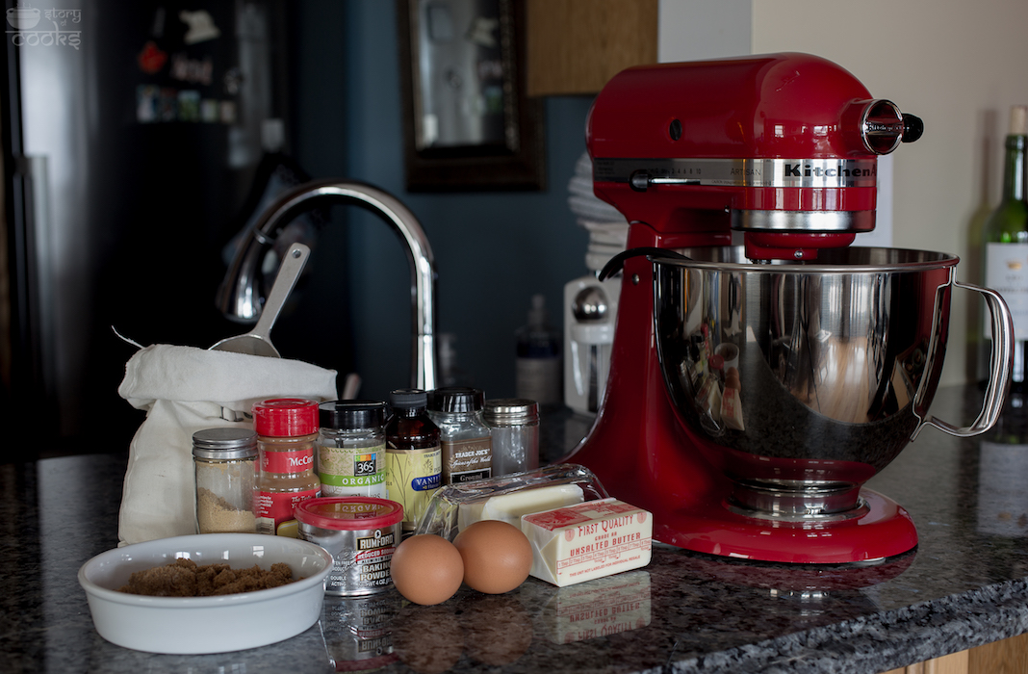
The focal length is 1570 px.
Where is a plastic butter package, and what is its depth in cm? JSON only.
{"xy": [508, 498], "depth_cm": 109.4}
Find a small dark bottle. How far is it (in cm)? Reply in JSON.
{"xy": [411, 454], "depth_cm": 110.6}
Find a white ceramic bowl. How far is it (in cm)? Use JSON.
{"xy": [206, 610], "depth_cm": 94.1}
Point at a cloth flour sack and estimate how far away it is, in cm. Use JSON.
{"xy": [188, 412], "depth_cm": 112.7}
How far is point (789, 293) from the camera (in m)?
1.054
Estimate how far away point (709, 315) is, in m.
1.090
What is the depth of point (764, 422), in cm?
108.1
